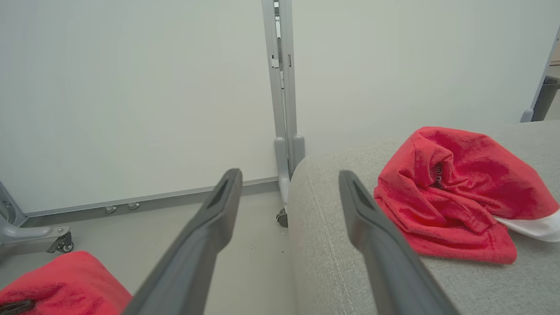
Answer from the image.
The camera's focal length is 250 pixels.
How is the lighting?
The scene is evenly and brightly lit, with only soft shadows.
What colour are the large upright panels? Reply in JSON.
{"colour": "white"}
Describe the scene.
Two dark gripper fingers reach toward a light grey, fabric-covered surface with a crumpled red cloth item on its right side. Another red cloth item is partly visible at the lower left. Behind them, large white panels on wheeled frames stand on a pale floor.
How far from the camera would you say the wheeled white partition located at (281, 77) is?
Approximately 29.6 inches.
